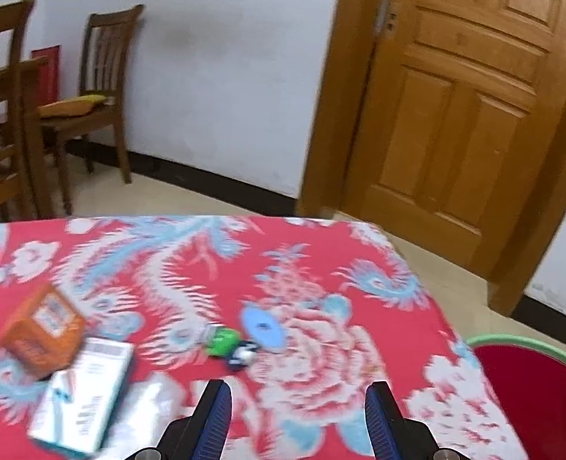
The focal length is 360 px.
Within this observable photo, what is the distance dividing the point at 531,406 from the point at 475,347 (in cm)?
15.0

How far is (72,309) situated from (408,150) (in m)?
1.444

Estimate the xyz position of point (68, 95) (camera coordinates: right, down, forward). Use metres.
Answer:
(-1.259, -0.857, 1.747)

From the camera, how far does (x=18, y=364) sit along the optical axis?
0.690 feet

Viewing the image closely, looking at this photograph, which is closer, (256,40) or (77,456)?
(77,456)

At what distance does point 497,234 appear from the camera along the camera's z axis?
1327mm

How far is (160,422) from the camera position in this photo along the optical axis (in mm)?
176

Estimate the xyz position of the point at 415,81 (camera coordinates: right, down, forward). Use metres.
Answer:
(0.521, -0.625, 1.307)

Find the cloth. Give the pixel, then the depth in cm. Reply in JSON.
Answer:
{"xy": [406, 345], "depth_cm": 28.7}

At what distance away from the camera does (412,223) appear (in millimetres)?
1532

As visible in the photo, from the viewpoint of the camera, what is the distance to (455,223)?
4.669ft

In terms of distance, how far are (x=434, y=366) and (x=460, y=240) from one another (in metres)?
1.332

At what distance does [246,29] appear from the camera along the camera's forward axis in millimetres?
1276

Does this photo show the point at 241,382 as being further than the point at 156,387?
Yes

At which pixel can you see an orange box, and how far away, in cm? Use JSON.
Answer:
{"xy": [43, 332], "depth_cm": 18.5}

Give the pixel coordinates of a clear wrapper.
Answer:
[153,399]

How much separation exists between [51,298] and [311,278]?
0.238 meters

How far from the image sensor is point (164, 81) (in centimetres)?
154.0

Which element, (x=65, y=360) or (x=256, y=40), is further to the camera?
(x=256, y=40)

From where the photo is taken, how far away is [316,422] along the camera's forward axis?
0.698 feet
